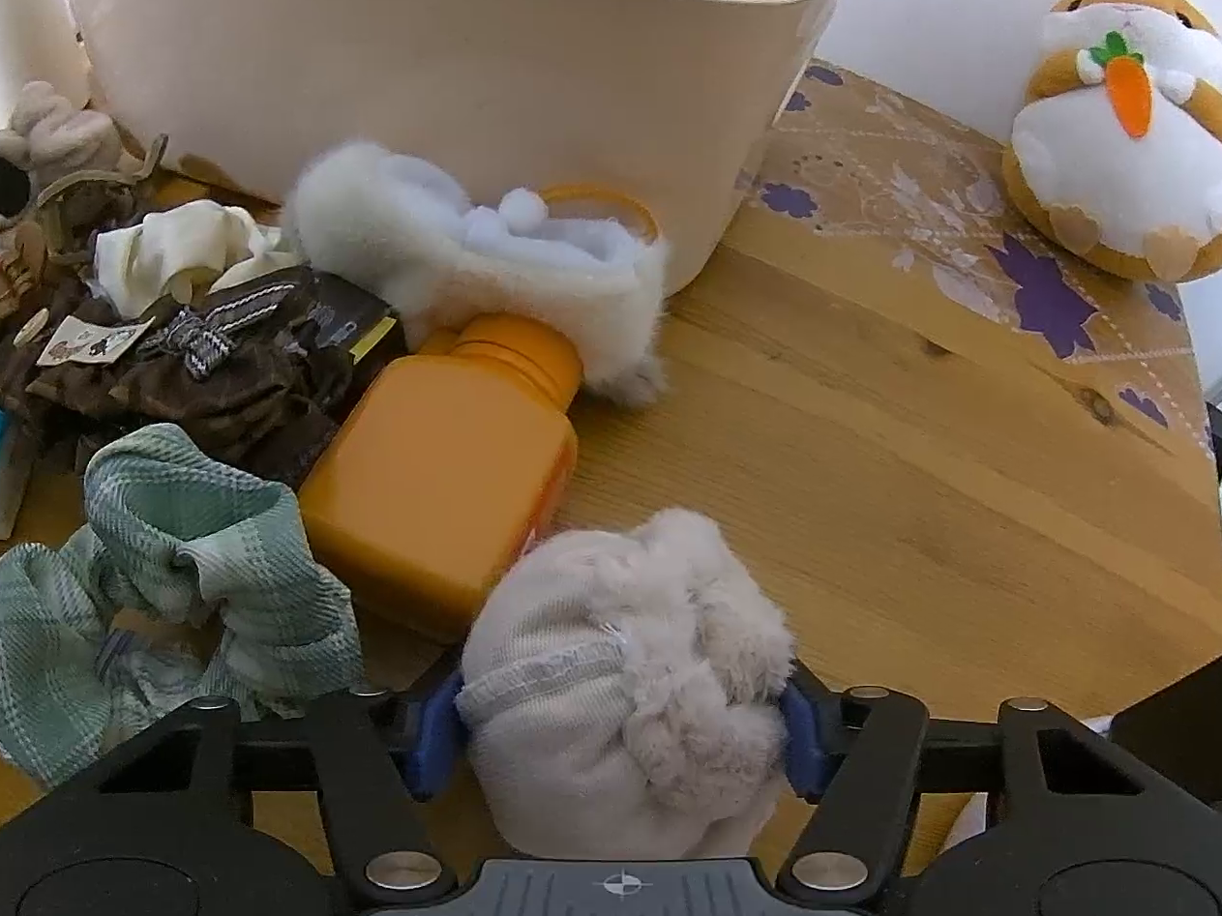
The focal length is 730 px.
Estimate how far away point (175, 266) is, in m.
0.165
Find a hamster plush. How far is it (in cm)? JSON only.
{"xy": [1130, 125], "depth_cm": 23.3}
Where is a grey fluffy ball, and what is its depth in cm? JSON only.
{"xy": [627, 686], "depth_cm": 10.2}
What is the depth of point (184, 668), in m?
0.131
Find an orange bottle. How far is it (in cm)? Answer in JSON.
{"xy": [443, 492], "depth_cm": 15.0}
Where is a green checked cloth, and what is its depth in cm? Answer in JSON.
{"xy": [172, 589], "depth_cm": 11.4}
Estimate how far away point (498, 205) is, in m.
0.184
